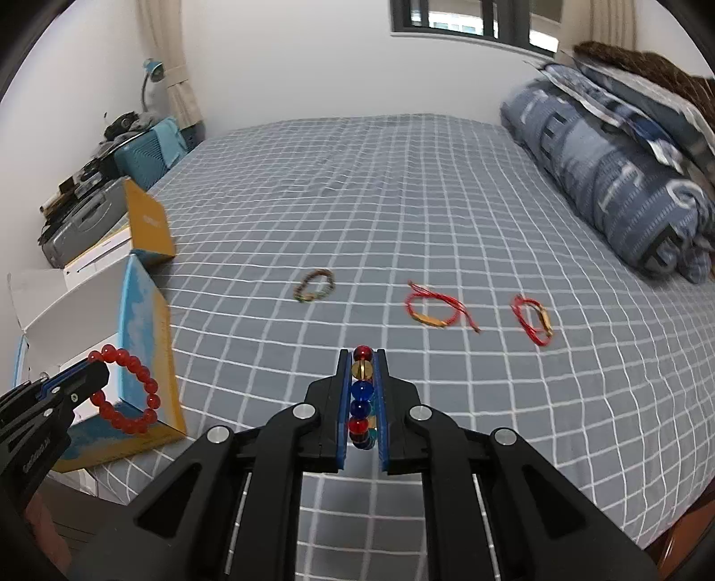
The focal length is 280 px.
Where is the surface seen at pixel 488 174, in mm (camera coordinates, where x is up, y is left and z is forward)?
(338, -358, 689)

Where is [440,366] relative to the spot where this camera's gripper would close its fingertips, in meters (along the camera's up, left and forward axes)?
(-0.048, -0.084, 0.165)

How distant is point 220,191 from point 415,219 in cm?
58.9

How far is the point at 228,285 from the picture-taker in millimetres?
408

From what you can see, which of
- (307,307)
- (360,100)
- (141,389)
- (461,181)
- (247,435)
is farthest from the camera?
(360,100)

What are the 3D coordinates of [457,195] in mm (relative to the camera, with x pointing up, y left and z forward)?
(228, -221, 602)

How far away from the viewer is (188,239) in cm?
53.1

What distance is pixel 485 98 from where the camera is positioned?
33.47 inches

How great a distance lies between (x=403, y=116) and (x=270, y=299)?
3.161 ft

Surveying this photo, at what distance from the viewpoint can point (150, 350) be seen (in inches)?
9.89

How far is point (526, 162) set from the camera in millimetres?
742

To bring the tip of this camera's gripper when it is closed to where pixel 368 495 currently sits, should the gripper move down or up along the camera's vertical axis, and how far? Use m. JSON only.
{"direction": "down", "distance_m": 0.151}

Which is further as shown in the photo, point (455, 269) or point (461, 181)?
point (461, 181)

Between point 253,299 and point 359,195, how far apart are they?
1.184 ft

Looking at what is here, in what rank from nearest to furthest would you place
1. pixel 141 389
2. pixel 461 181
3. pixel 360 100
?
pixel 141 389 < pixel 461 181 < pixel 360 100

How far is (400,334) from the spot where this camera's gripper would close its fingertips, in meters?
0.20

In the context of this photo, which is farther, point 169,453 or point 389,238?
point 389,238

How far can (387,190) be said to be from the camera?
627 mm

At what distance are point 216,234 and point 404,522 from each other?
60.2 cm

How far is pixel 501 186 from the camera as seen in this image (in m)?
0.64

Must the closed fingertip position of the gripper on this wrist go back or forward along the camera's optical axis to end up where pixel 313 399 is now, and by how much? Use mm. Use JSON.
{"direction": "back", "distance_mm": 41}

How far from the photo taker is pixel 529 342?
30.4 centimetres

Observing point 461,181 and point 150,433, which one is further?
point 461,181

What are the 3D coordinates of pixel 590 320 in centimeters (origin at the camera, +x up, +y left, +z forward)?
(-4.4, -33.2, 30.4)

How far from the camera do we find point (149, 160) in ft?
2.67

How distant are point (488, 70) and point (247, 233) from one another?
1085mm

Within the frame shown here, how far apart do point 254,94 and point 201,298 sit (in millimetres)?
1098
